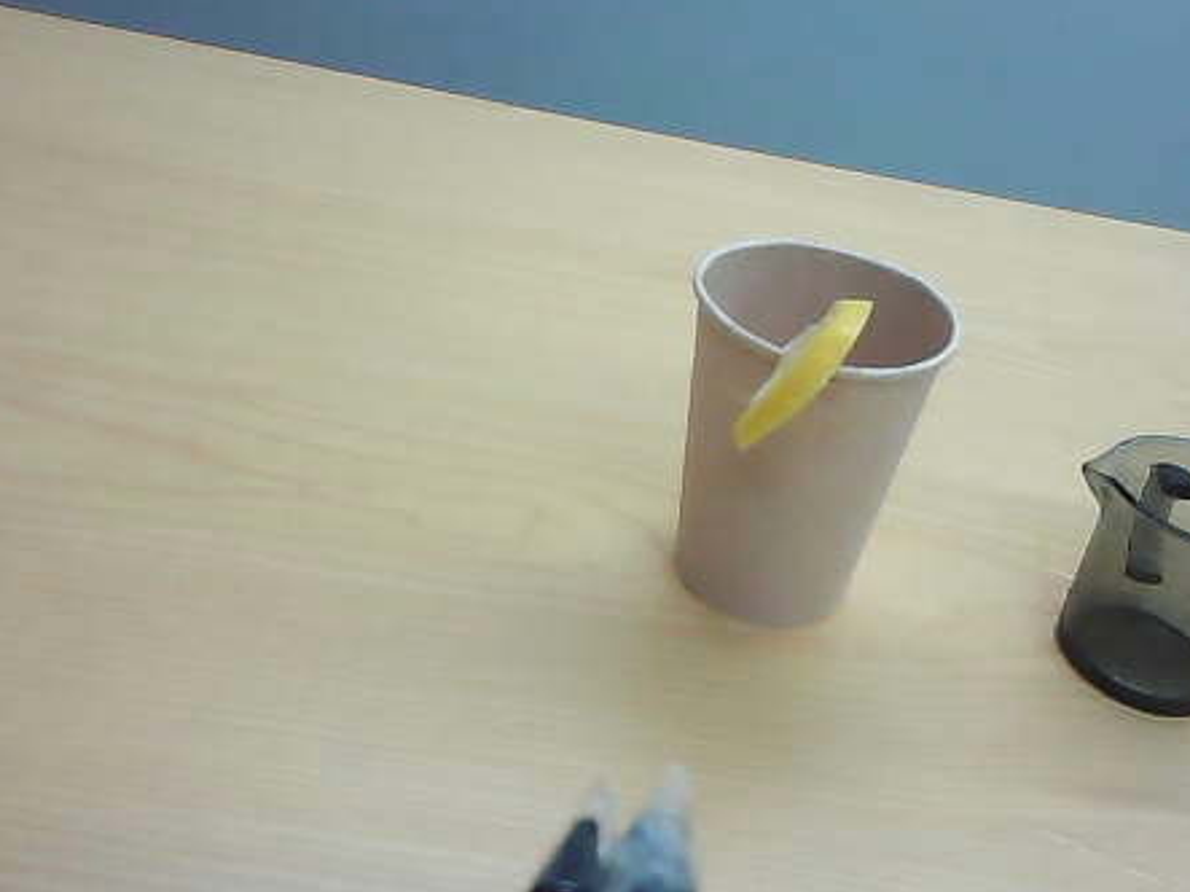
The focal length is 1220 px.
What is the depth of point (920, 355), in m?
0.34
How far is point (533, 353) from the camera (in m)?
0.46
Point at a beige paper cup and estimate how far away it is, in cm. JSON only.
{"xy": [774, 519], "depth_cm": 32.7}
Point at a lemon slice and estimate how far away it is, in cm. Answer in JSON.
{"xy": [809, 358], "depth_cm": 27.6}
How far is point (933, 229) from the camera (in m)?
0.66
